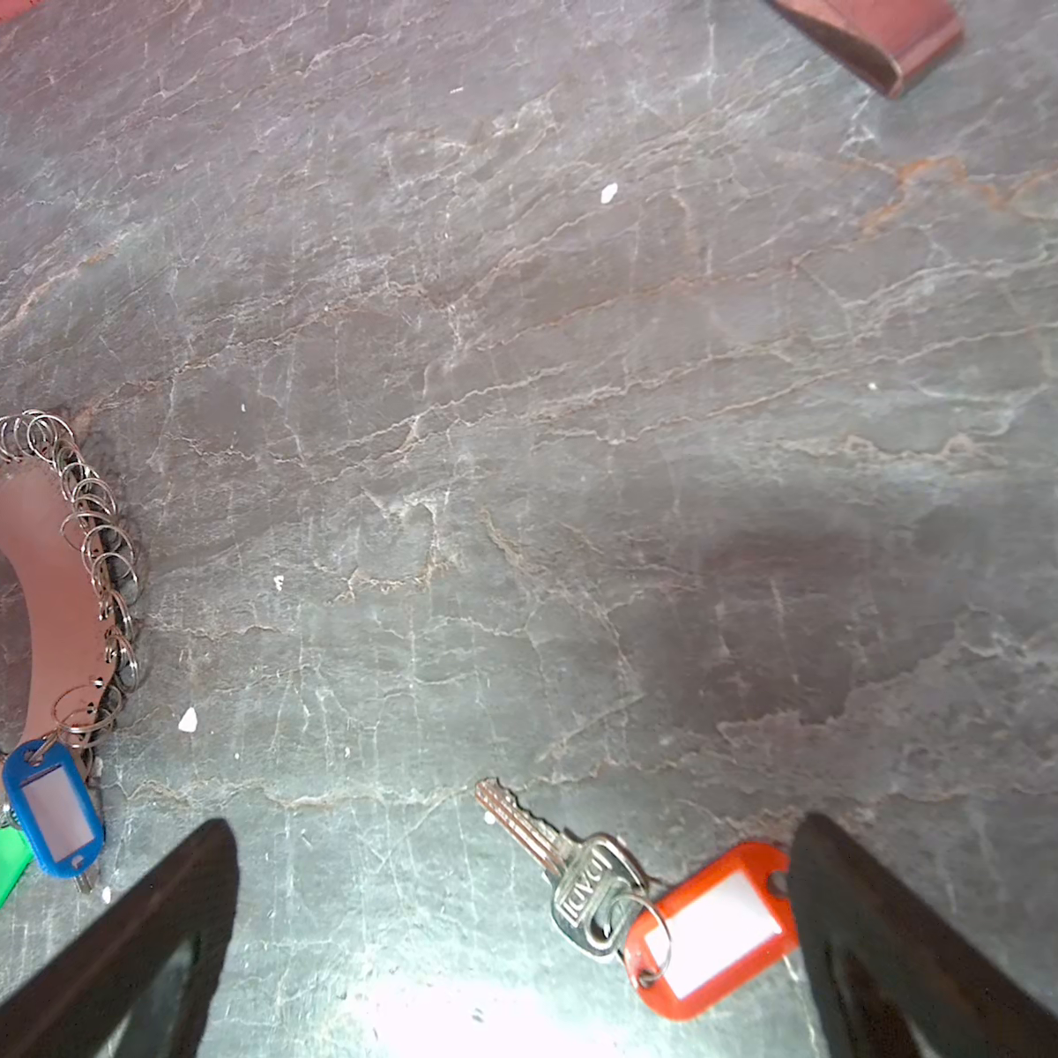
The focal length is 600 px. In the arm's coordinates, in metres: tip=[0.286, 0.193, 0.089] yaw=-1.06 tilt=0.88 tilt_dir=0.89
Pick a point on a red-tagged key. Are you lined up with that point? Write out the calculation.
Red-tagged key: pixel (724, 912)
Where the gripper would land if lowered straight down: (617, 800)
Error right in the picture: about 0.024 m
Error up in the picture: about -0.023 m
Picture right, in the arm's axes = (cos(yaw), sin(yaw)) = (cos(-1.06), sin(-1.06)) = (0.489, -0.872)
Picture up, in the arm's axes = (-sin(yaw), cos(yaw)) = (0.872, 0.489)
Move = error right * picture right + error up * picture up = 0.024 * (0.489, -0.872) + (-0.023) * (0.872, 0.489) = (-0.008, -0.032) m
Goal = tip + move = (0.286, 0.193) + (-0.008, -0.032) = (0.278, 0.161) m
Distance to move = sqrt((-0.008)^2 + (-0.032)^2) = 0.033 m
Lined up (within 0.02 m)? 0.033 >= 0.02, so no
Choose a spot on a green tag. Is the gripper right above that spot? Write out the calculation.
Green tag: pixel (1, 861)
Where the gripper would land if lowered straight down: (617, 800)
Error right in the picture: about -0.244 m
Error up in the picture: about -0.028 m
Picture right, in the arm's axes = (cos(yaw), sin(yaw)) = (cos(-1.06), sin(-1.06)) = (0.489, -0.872)
Picture up, in the arm's axes = (-sin(yaw), cos(yaw)) = (0.872, 0.489)
Move = error right * picture right + error up * picture up = -0.244 * (0.489, -0.872) + (-0.028) * (0.872, 0.489) = (-0.144, 0.199) m
Goal = tip + move = (0.286, 0.193) + (-0.144, 0.199) = (0.142, 0.392) m
Distance to move = sqrt((-0.144)^2 + 0.199^2) = 0.246 m
Lined up (within 0.02 m)? 0.246 >= 0.02, so no
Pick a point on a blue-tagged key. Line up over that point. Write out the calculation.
Blue-tagged key: pixel (60, 824)
Where the gripper would land if lowered straight down: (617, 800)
Error right in the picture: about -0.198 m
Error up in the picture: about -0.013 m
Picture right, in the arm's axes = (cos(yaw), sin(yaw)) = (cos(-1.06), sin(-1.06)) = (0.489, -0.872)
Picture up, in the arm's axes = (-sin(yaw), cos(yaw)) = (0.872, 0.489)
Move = error right * picture right + error up * picture up = -0.198 * (0.489, -0.872) + (-0.013) * (0.872, 0.489) = (-0.108, 0.166) m
Goal = tip + move = (0.286, 0.193) + (-0.108, 0.166) = (0.178, 0.359) m
Distance to move = sqrt((-0.108)^2 + 0.166^2) = 0.198 m
Lined up already (within 0.02 m)? 0.198 >= 0.02, so no
